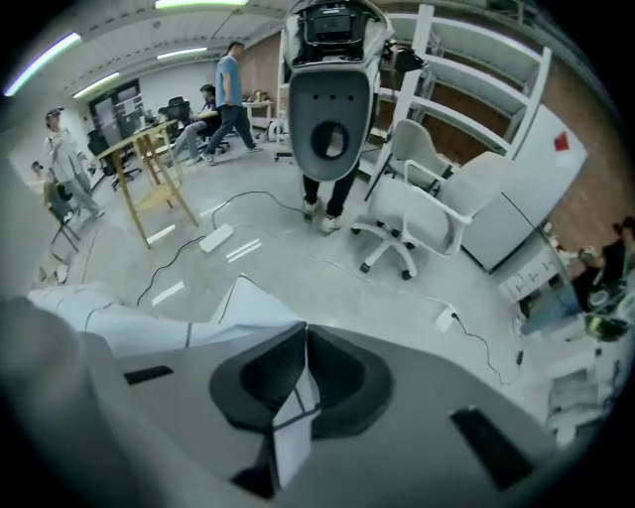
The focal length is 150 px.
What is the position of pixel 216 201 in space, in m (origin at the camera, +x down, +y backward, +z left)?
(-0.446, -1.130, 0.784)

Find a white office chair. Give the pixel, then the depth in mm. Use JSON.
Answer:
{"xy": [413, 213], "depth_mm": 525}

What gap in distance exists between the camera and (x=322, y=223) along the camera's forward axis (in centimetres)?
95.6

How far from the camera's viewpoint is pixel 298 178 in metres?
1.482

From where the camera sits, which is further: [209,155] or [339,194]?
[209,155]

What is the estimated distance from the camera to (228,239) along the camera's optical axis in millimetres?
896

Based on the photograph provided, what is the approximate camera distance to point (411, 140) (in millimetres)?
682

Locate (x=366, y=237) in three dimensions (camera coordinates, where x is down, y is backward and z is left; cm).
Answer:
(-11.7, -102.8, -41.5)

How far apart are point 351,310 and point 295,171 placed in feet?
5.097

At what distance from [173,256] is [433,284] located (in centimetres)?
173.0

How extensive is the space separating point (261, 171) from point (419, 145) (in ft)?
4.939

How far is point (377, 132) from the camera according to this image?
1.180 meters

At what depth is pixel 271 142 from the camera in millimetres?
2339

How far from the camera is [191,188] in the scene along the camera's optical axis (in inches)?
49.73

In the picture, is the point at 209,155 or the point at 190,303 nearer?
the point at 190,303

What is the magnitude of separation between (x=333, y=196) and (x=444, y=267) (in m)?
1.022

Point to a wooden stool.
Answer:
(154, 174)

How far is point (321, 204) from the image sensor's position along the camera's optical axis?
1.187 meters

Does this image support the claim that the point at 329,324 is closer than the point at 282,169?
Yes
